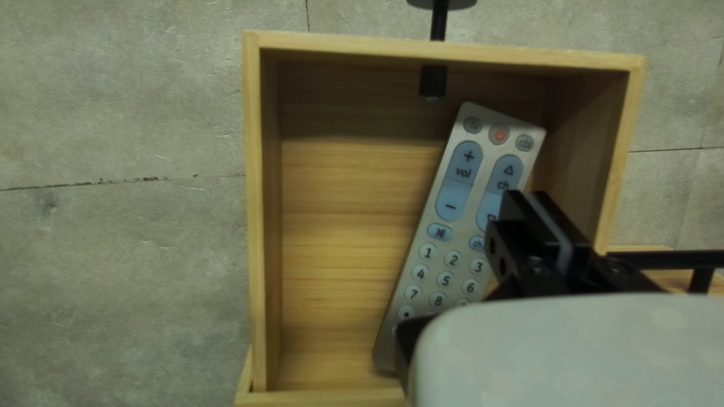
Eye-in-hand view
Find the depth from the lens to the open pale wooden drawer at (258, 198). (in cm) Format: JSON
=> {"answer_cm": 16.1}
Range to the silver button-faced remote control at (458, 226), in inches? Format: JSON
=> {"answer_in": 8.4}
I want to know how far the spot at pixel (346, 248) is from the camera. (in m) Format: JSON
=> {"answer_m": 0.234}
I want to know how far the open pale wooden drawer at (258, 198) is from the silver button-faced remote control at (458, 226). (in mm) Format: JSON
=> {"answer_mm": 107}
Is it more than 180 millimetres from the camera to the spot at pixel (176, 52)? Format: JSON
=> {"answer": true}
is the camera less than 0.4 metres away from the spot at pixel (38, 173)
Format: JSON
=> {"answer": true}
